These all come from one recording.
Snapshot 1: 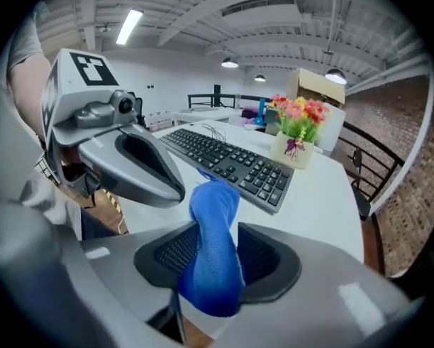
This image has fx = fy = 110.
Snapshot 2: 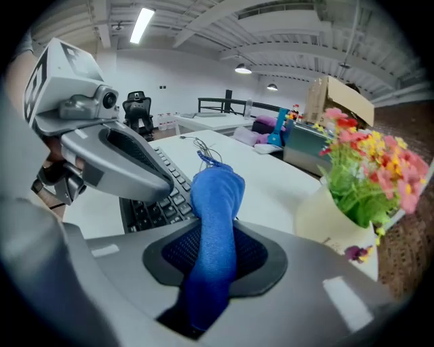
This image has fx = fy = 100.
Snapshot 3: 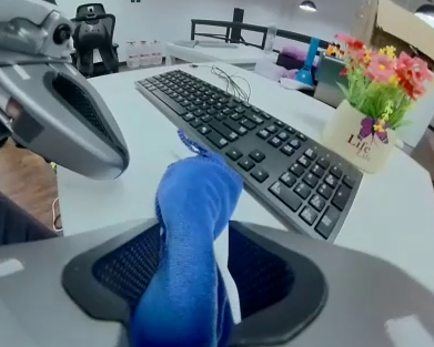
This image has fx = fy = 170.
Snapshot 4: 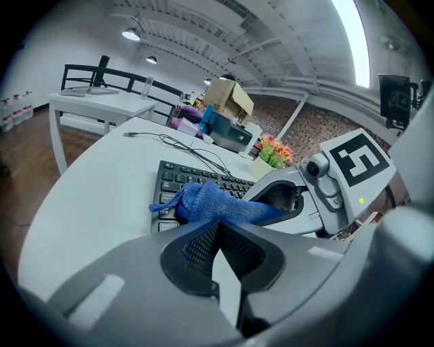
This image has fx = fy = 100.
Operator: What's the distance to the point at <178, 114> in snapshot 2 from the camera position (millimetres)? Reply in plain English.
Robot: About 3081 millimetres from the camera.
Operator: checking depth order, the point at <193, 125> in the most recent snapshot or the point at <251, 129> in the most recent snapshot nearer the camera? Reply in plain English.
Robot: Closer: the point at <193, 125> in the most recent snapshot
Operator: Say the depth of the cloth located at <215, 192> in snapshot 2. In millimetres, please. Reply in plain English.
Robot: Roughly 105 millimetres from the viewpoint.
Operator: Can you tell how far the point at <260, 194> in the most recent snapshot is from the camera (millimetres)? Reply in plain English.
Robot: Estimated at 135 millimetres.
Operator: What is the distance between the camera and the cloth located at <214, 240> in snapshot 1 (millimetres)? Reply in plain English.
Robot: Looks like 105 millimetres.
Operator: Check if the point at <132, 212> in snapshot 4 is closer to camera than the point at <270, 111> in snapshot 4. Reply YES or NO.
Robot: YES
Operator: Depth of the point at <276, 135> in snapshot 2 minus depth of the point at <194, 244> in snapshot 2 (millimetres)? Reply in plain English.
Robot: 345 millimetres more distance.
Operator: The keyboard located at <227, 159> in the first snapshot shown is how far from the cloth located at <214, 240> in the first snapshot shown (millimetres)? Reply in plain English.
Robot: I'd say 179 millimetres.
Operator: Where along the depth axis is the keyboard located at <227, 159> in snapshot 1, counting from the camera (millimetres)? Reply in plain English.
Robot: About 247 millimetres.
